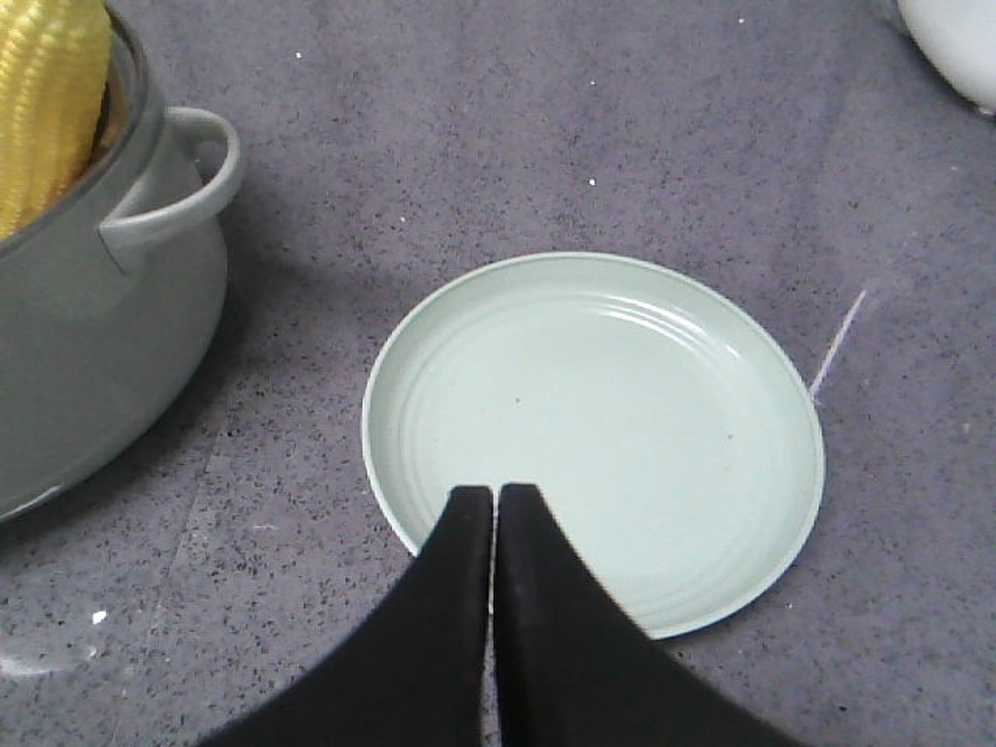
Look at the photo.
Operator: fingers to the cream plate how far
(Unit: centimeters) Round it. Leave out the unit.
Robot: 26
